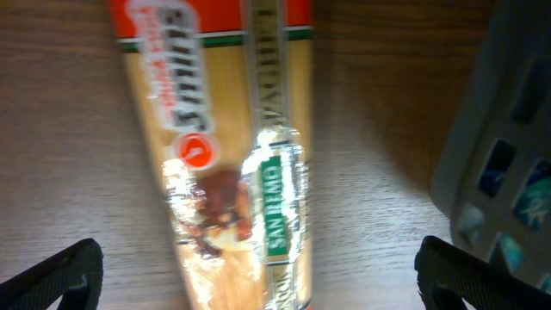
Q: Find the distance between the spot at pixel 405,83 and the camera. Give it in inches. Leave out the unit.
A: 6.4
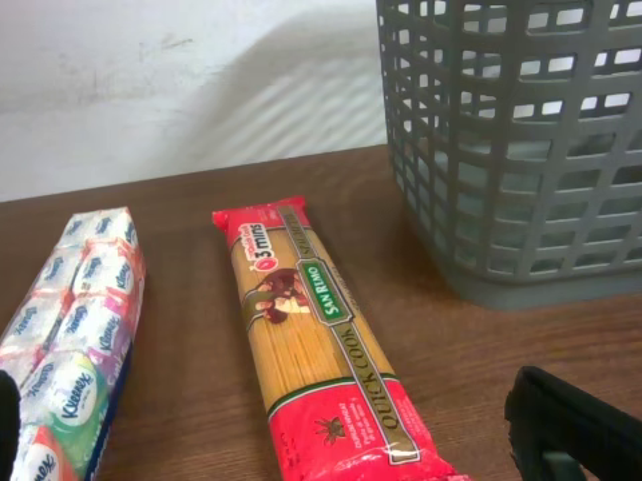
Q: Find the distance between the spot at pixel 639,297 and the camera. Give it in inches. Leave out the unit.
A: 13.9
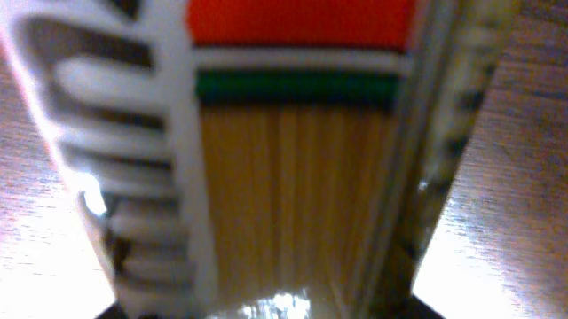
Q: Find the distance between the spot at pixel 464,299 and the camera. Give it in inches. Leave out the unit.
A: 4.2
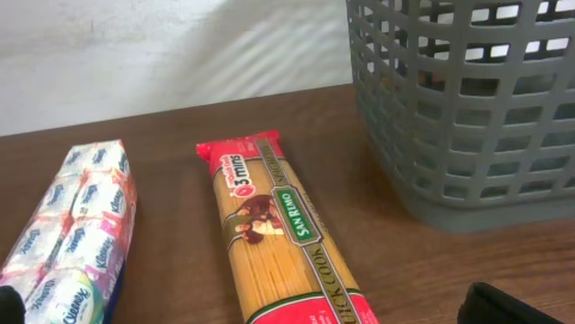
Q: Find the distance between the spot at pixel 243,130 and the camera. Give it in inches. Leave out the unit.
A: 21.0
